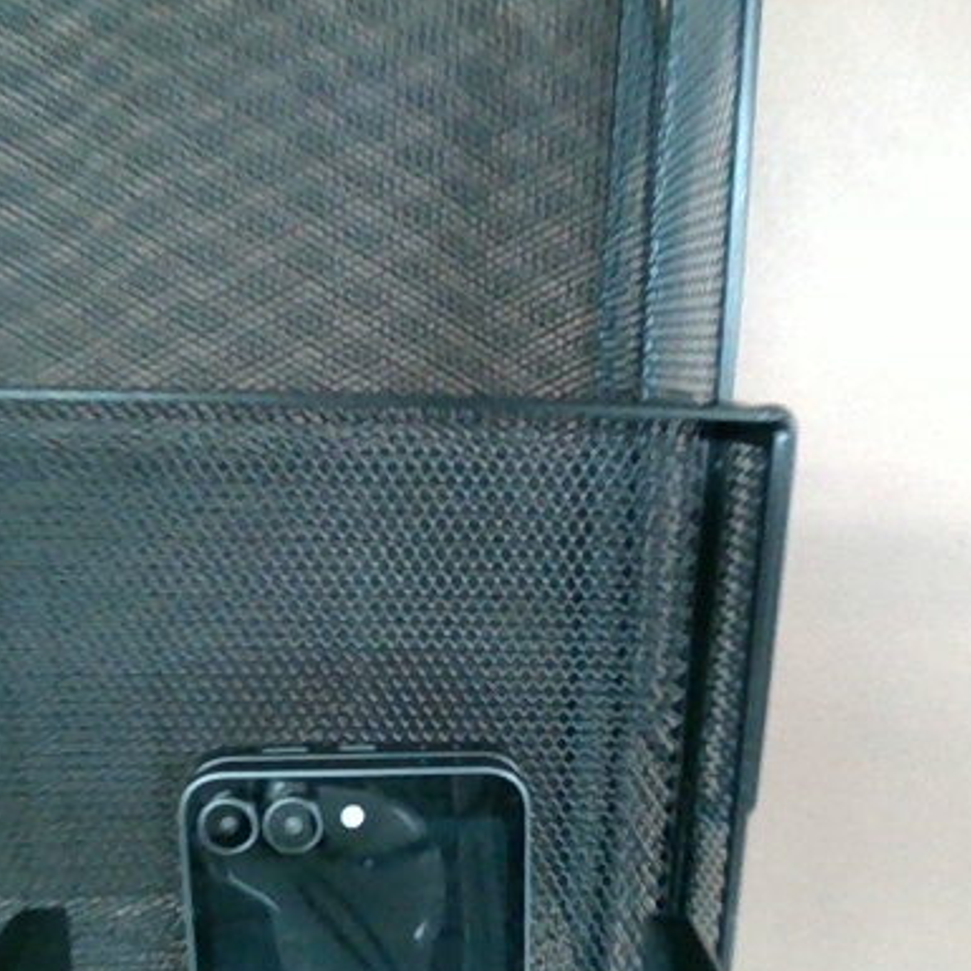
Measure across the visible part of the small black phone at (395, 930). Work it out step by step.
Real span ≈ 6.9 cm
Endpoints: (190, 930), (525, 930)
Apparent span = 525 - 190 = 335 px
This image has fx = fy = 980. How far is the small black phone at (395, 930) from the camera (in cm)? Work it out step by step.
Depth = focal length × real span / apparent span = 980 × 6.9 / 335 = 20.2 cm
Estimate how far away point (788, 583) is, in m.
0.335
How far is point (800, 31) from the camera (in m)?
0.294
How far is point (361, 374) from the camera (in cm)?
31.1
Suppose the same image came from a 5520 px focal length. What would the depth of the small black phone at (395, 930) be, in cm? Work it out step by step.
Depth = focal length × real span / apparent span = 5520 × 6.9 / 335 = 113.7 cm
